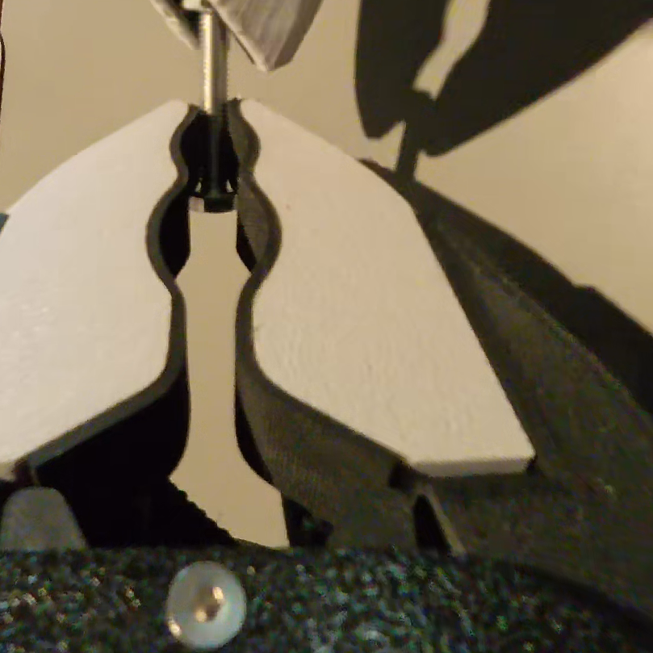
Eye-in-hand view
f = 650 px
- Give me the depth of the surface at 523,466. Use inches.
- 2.9 in
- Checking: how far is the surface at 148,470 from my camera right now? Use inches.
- 3.0 in
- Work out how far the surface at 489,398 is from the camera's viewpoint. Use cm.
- 7.9 cm
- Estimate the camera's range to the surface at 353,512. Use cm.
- 6.9 cm
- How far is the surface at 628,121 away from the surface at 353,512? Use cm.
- 8.7 cm
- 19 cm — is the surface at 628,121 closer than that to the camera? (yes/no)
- yes
